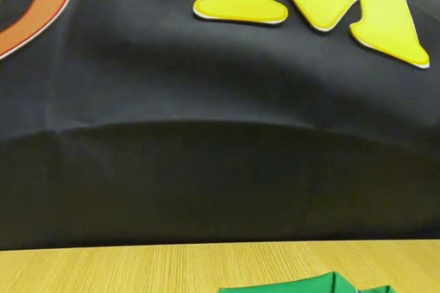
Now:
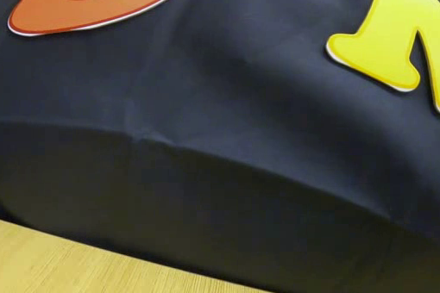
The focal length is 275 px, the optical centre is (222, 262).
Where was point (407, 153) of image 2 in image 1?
[302, 67]
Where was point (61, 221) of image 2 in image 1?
[21, 233]
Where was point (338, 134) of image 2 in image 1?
[228, 70]
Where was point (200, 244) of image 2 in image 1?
[147, 212]
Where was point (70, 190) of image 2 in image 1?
[19, 199]
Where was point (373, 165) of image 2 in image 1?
[274, 87]
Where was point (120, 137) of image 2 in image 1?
[46, 136]
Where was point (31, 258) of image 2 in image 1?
[0, 271]
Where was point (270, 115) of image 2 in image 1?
[162, 74]
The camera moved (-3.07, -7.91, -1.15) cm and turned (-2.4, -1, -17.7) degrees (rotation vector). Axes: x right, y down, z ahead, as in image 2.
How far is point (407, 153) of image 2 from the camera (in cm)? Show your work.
In image 1: (302, 67)
Lens distortion: too large to triangulate
Depth ~ 21.1 cm
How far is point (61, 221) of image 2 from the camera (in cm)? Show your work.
In image 1: (21, 233)
Lens distortion: too large to triangulate
Depth ~ 32.1 cm
